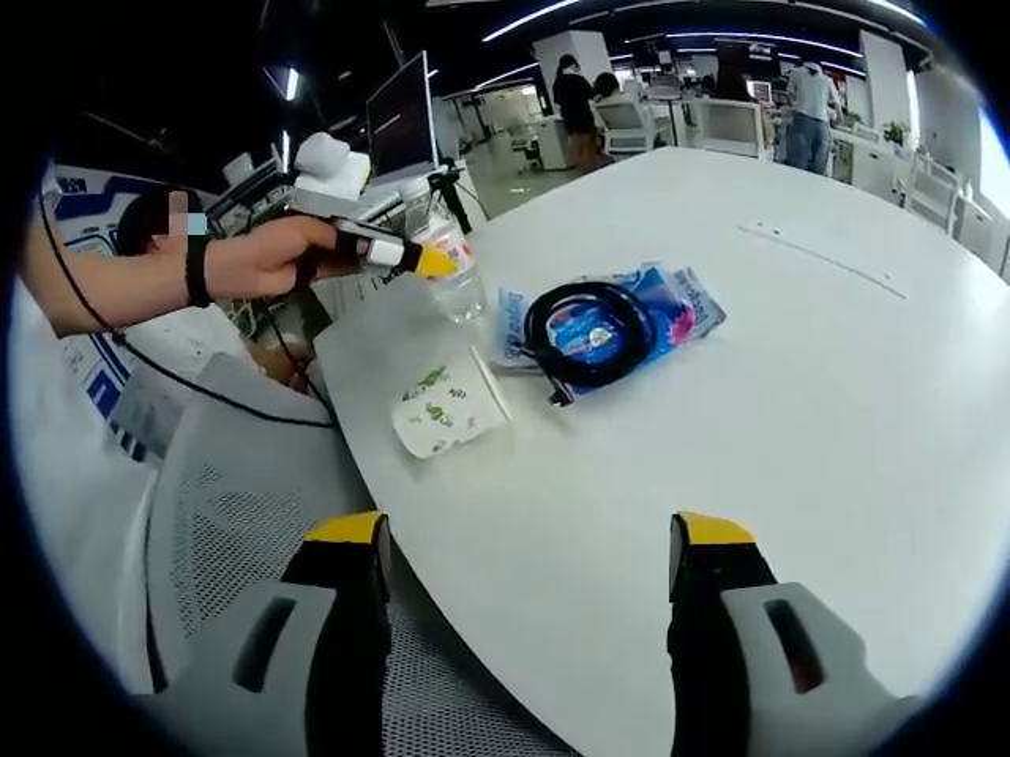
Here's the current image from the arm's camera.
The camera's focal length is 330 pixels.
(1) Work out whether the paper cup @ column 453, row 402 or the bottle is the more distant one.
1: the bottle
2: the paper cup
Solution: 1: the bottle
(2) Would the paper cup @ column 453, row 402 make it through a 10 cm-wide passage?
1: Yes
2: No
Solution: 1: Yes
